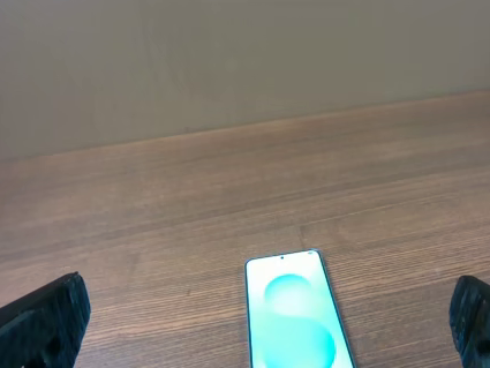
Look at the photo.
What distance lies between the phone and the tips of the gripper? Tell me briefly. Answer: The Euclidean distance from the gripper fingertips to the phone is 20.4 cm.
